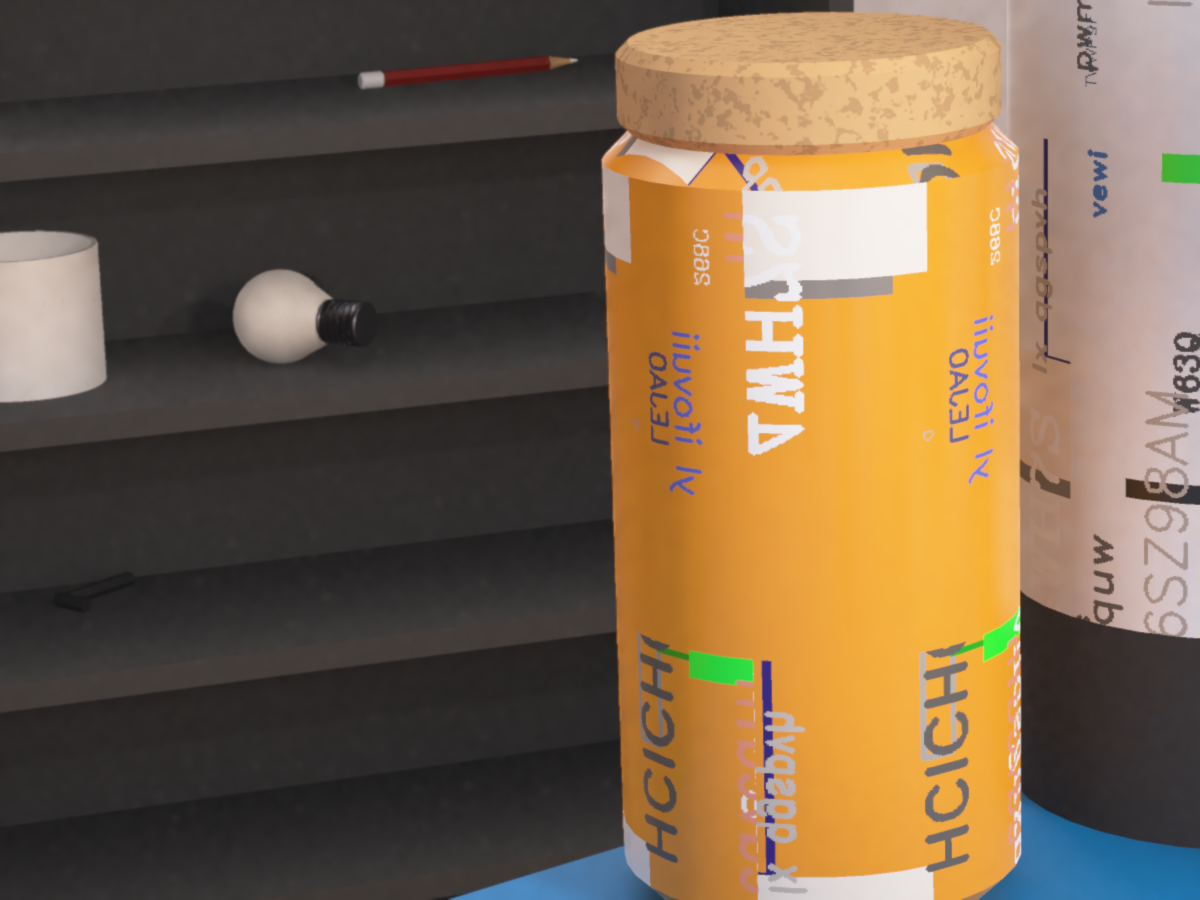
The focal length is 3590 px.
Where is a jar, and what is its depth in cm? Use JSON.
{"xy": [815, 457], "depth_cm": 58.7}
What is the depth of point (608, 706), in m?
2.26
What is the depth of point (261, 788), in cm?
219.7
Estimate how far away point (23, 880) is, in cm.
206.2
